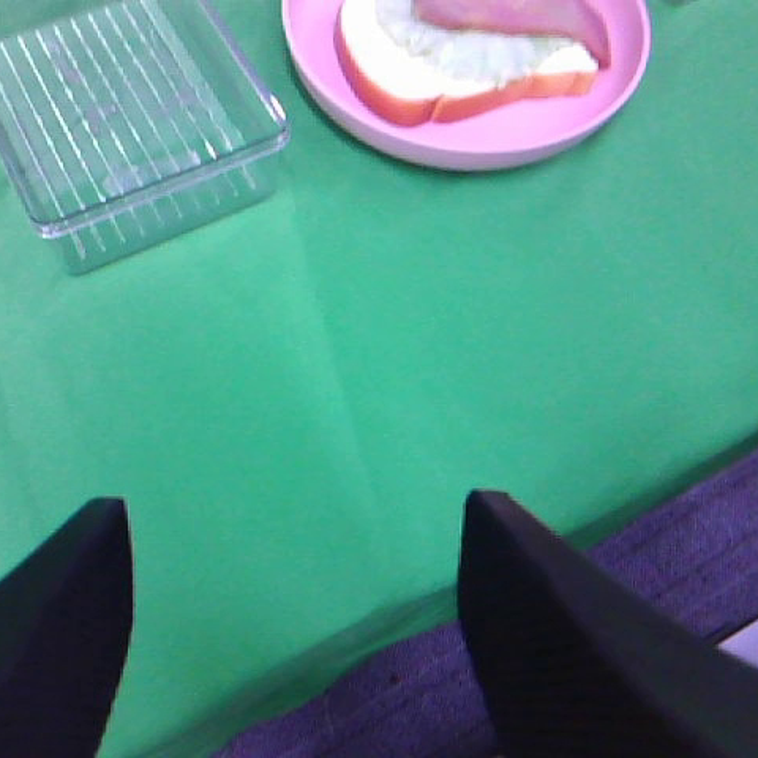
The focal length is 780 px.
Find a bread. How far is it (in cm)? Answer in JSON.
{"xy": [419, 71], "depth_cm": 43.8}
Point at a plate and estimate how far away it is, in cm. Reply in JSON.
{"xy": [521, 133], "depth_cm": 44.8}
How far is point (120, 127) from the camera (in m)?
0.445
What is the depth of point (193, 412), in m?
0.370
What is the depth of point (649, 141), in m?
0.453
